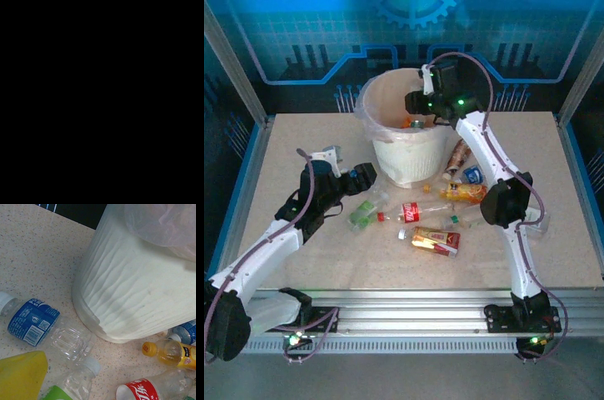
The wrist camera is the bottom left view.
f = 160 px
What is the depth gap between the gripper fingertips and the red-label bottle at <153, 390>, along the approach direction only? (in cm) About 10.4 centimetres.
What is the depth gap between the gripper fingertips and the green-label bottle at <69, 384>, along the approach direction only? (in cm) About 7.0 centimetres.
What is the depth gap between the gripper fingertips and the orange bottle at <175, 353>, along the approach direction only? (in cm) About 19.5 centimetres.
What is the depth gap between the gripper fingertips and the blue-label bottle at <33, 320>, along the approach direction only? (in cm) About 11.4 centimetres.
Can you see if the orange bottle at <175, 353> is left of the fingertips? No.
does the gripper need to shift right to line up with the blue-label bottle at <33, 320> No.
